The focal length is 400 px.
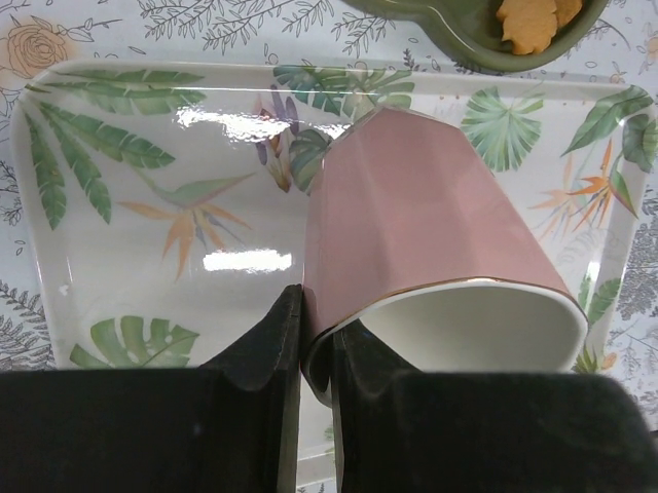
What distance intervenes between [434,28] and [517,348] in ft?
0.684

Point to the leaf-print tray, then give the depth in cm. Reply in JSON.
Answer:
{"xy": [135, 278], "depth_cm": 24.8}

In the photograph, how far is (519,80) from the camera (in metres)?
0.275

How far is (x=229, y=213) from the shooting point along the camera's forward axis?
0.828ft

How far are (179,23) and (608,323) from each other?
429 millimetres

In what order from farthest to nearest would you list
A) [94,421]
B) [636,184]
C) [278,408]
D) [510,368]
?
[636,184], [510,368], [278,408], [94,421]

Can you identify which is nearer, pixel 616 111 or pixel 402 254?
pixel 402 254

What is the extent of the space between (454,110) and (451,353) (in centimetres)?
18.6

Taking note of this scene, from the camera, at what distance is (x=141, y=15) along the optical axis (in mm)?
213

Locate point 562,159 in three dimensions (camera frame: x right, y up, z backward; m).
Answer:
(0.192, 0.072, -0.317)

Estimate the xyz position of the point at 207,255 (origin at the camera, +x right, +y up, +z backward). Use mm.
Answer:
(-72, -3, -256)

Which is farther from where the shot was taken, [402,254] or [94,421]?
[402,254]

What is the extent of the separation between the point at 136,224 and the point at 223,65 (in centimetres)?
10.6

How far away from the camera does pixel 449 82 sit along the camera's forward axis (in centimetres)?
26.1

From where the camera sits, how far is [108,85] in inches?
8.47

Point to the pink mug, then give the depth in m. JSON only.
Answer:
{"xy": [411, 216], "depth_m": 0.108}

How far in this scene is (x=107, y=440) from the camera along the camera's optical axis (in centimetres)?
3.0

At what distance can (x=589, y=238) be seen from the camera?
0.351 m

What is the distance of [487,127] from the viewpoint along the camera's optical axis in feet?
0.945
